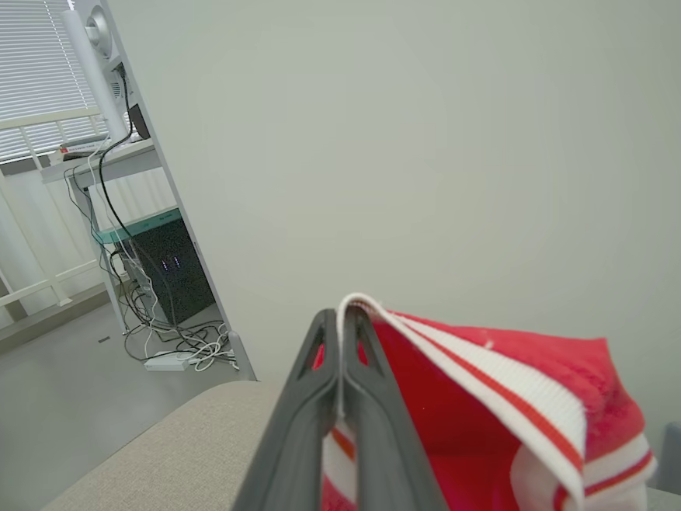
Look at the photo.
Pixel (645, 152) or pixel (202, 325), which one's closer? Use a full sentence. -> Looking at pixel (202, 325) and pixel (645, 152), what sits nearer the lens is pixel (645, 152).
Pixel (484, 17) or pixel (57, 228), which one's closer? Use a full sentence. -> Looking at pixel (57, 228) and pixel (484, 17), what sits nearer the lens is pixel (484, 17).
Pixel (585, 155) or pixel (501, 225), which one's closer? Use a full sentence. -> Looking at pixel (501, 225) and pixel (585, 155), what sits nearer the lens is pixel (585, 155).
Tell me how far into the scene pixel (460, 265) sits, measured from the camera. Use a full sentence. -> The range from the camera to pixel (460, 265) is 588 mm.
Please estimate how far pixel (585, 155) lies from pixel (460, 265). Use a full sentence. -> Taking depth into account, pixel (585, 155) and pixel (460, 265) are 221 mm apart.
